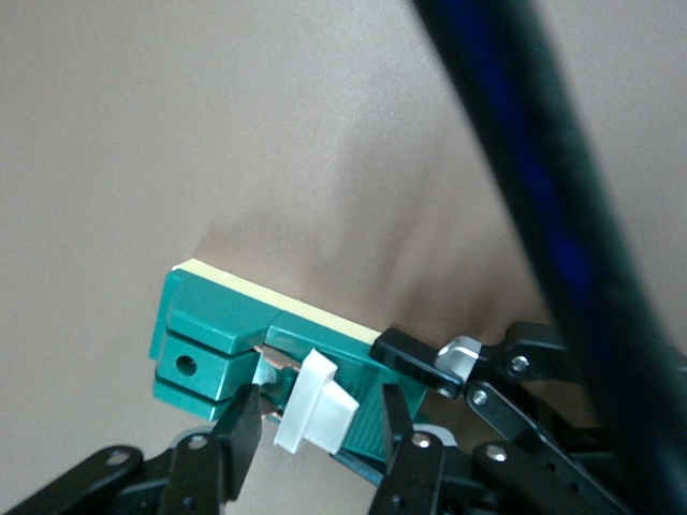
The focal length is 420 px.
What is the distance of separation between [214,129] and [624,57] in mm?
161

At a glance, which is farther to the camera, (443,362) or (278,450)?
(278,450)

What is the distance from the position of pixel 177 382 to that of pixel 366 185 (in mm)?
108

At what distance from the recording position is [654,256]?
160 mm

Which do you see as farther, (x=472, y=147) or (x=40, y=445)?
(x=40, y=445)

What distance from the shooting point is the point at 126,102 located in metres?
0.185

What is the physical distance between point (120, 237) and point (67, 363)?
8.5cm

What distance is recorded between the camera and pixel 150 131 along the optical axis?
186mm

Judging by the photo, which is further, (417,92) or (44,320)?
(44,320)

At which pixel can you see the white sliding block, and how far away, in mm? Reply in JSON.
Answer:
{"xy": [313, 402], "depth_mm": 153}

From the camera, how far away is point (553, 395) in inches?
7.05

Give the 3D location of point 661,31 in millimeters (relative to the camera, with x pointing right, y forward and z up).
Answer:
(109, 143, 79)

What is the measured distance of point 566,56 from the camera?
150mm

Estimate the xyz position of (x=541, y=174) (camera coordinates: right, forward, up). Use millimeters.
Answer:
(75, 160, 33)

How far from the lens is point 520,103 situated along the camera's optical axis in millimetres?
154

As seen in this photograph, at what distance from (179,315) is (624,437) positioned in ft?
0.577

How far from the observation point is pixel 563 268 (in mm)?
167

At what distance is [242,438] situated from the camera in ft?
0.447
